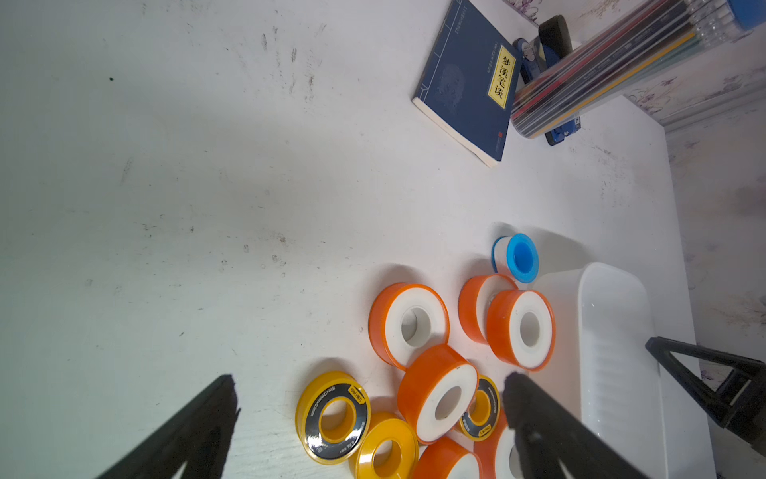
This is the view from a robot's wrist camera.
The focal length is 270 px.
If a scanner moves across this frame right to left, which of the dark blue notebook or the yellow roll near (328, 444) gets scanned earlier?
the dark blue notebook
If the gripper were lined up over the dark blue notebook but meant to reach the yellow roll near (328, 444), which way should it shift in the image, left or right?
left
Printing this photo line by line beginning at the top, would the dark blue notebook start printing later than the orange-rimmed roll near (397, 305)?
no
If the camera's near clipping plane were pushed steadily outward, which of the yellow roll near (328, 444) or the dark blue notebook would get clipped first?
the yellow roll
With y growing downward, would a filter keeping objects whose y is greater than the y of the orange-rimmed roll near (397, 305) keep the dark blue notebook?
no
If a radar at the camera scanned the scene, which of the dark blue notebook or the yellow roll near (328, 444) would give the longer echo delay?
the dark blue notebook
